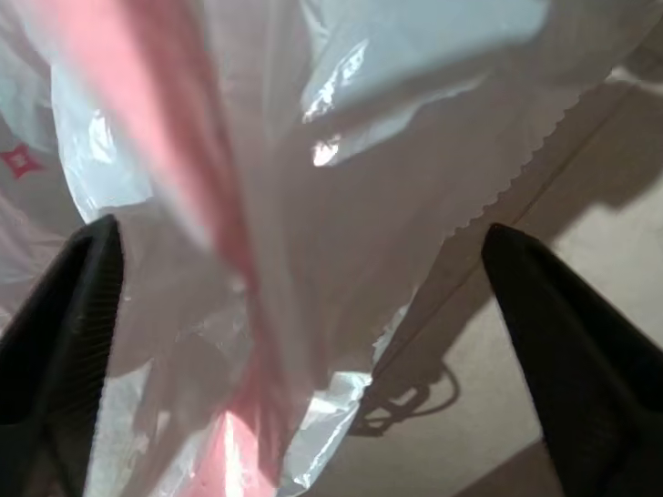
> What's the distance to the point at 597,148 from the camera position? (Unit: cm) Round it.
By my estimate, the point at 597,148 is 43 centimetres from the camera.
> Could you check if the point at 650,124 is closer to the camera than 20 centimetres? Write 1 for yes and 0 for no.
0
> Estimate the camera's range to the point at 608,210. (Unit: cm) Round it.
The point at 608,210 appears at a camera distance of 46 centimetres.
